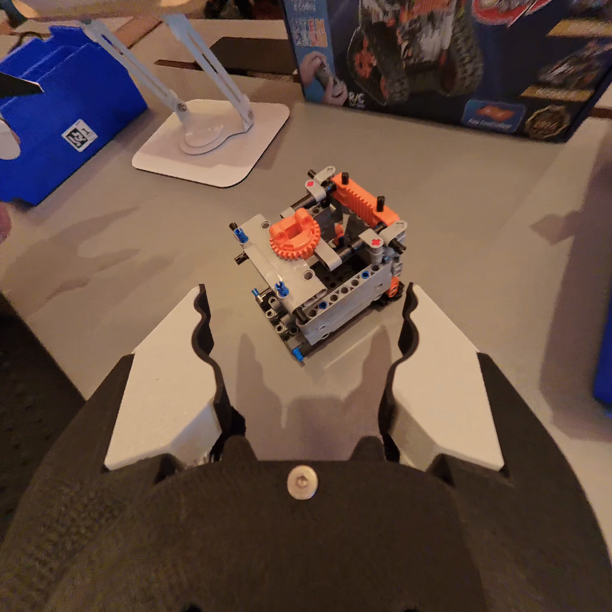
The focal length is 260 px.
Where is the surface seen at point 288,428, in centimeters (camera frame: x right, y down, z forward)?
(-1.4, 9.5, 19.9)

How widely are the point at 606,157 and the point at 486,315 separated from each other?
0.642 ft

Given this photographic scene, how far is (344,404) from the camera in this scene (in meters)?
0.198

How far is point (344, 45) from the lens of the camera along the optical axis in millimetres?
283

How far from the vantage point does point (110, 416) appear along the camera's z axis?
0.212 feet

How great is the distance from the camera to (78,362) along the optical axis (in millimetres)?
271

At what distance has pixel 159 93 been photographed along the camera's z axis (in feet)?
1.231

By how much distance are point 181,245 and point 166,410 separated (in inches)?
11.23

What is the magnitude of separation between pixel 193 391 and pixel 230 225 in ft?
0.411

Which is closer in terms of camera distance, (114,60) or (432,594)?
(432,594)

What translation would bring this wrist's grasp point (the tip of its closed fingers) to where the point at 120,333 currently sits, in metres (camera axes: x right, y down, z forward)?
(-0.199, 0.044, 0.123)

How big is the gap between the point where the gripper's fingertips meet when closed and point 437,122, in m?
0.289

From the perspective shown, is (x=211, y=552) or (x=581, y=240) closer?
(x=211, y=552)

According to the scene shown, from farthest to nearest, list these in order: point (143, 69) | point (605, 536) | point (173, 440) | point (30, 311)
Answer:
point (143, 69)
point (30, 311)
point (605, 536)
point (173, 440)

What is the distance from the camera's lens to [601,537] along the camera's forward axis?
4.6cm

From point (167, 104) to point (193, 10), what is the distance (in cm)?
23.9

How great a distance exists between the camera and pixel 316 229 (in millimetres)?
144

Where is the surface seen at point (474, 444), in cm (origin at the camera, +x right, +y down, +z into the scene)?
(4.0, 3.2, 6.0)

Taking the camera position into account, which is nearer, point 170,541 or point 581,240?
point 170,541

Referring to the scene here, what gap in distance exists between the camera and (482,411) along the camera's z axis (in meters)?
0.067

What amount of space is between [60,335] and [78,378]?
6.9cm

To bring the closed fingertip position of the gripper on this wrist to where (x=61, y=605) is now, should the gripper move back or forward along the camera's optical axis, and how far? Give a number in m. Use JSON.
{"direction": "back", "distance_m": 0.116}

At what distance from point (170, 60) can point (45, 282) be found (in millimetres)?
535

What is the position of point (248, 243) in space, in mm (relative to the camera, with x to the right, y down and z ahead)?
(-35, -38, 158)

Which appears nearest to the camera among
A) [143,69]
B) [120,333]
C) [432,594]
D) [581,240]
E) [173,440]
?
[432,594]

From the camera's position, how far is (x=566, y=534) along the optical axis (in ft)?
0.153

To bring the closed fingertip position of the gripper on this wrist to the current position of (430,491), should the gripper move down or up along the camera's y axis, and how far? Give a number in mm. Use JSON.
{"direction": "down", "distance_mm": 50}
